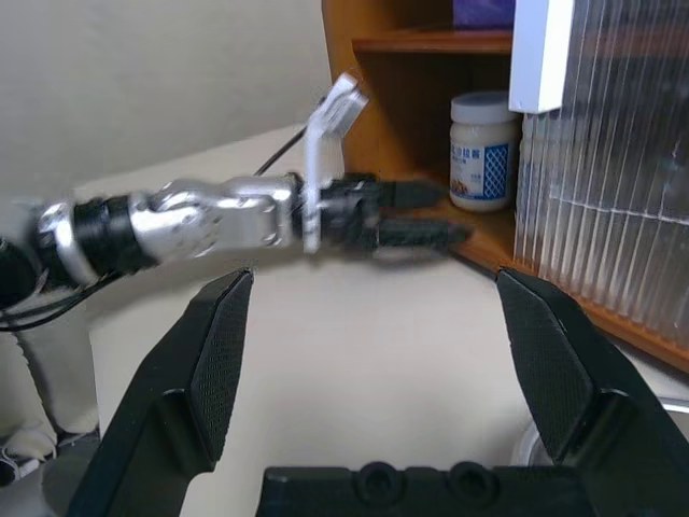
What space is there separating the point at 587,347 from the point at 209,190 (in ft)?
0.906

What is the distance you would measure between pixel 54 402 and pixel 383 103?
1.133 metres

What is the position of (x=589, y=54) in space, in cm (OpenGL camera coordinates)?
(12.2, 9.9, -20.5)

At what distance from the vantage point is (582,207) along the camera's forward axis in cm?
23.8

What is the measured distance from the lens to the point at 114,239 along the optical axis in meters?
0.287

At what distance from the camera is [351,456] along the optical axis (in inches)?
8.55

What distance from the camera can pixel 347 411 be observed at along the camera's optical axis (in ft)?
0.788

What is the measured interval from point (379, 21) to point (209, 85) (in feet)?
2.040

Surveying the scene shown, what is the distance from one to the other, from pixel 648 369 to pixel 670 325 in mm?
31

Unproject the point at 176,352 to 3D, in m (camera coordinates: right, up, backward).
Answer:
(-0.029, -0.017, -0.075)

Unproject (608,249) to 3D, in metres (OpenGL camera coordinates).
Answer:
(0.150, 0.004, -0.234)

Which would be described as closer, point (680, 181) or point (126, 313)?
point (680, 181)

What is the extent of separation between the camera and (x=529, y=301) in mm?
92

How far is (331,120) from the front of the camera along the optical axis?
0.301 metres

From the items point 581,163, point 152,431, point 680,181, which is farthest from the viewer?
point 581,163

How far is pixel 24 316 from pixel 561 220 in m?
0.355

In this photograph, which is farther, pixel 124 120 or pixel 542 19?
pixel 124 120

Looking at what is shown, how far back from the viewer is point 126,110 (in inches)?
33.46

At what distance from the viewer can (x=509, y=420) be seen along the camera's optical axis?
0.222m

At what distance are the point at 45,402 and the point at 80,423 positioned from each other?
0.378ft

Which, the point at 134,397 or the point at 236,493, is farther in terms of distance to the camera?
the point at 236,493

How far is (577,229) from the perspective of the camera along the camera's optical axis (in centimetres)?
24.6

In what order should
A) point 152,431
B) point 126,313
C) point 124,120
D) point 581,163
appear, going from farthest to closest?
point 124,120, point 126,313, point 581,163, point 152,431
